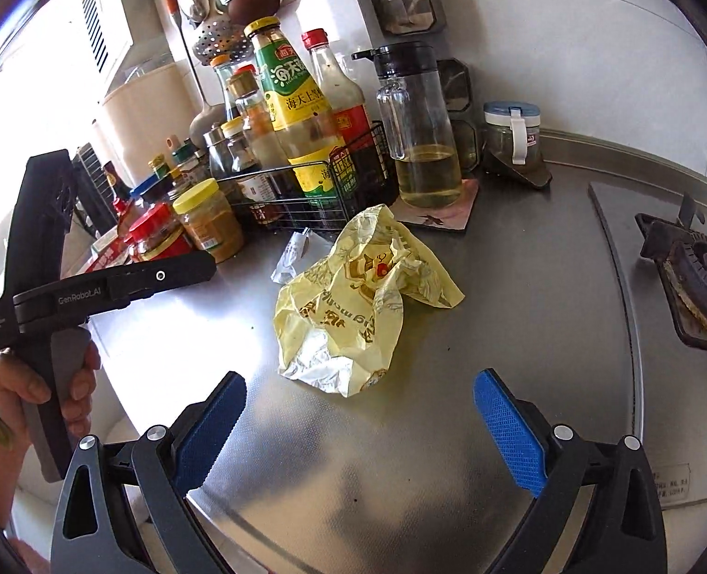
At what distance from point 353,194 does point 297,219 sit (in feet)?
0.294

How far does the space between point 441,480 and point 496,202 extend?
1.007ft

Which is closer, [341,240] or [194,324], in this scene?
[341,240]

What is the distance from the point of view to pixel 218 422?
0.085 metres

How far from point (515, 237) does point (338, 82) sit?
28.2cm

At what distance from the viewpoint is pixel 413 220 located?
31.0cm

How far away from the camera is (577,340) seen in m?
0.160

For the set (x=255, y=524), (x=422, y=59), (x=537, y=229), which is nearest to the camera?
(x=255, y=524)

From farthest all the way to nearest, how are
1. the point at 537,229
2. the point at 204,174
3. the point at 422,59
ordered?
the point at 204,174
the point at 537,229
the point at 422,59

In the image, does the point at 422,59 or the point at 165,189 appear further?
the point at 165,189

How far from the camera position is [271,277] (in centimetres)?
31.5

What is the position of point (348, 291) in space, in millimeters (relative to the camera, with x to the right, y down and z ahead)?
(-3, 3, 185)

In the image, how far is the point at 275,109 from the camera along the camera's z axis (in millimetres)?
246

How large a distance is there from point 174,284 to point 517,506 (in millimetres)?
231

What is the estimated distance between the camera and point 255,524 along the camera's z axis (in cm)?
12.9

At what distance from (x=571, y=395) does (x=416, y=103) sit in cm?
28.5

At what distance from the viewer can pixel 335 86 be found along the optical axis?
29.6 centimetres

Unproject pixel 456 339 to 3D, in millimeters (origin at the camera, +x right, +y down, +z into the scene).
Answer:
(75, 38, 196)

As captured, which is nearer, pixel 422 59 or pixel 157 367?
pixel 422 59

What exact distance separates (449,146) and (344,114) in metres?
0.129

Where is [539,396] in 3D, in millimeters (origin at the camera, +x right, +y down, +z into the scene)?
(119, 70, 144)

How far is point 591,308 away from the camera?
0.564 feet

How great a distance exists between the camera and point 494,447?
0.133 m
